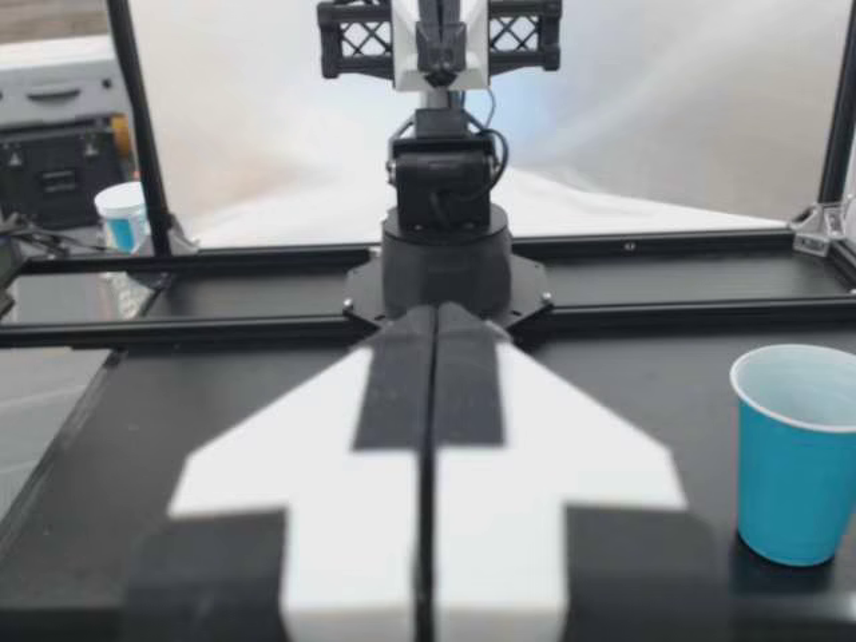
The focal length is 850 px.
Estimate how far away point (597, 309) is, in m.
0.825
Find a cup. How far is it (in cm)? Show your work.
Location: (801, 456)
Opposite edges: (792, 344), (792, 566)
Size in the image = 566 − 344 = 222 px
Real size ≈ 14.0 cm
Distance from the camera = focal length × real size ÷ size in the image = 850 × 14.0 ÷ 222 = 53.6 cm
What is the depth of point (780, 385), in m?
0.541
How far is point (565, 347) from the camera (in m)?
0.796
